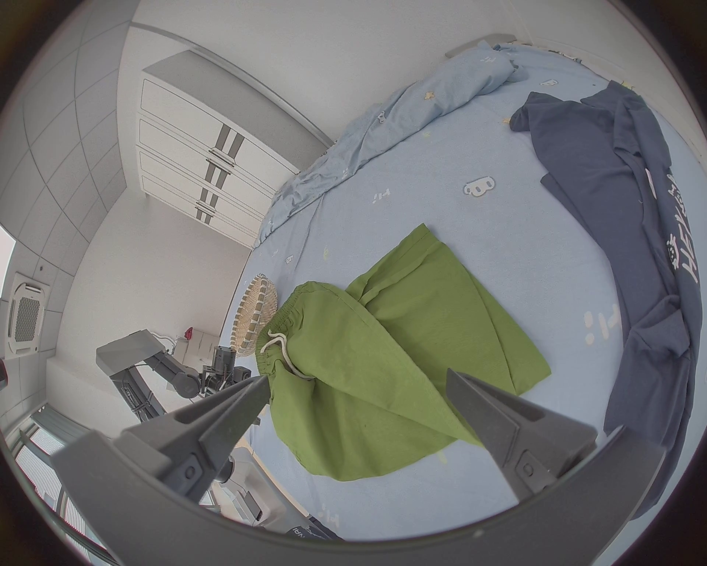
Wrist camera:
distance camera to point (291, 434) (centimetres) = 24.5
depth at point (409, 245) (centimetres) = 29.2
point (262, 137) range from camera (centimetres) = 102.7
point (213, 320) vs point (204, 247) closest = point (204, 247)
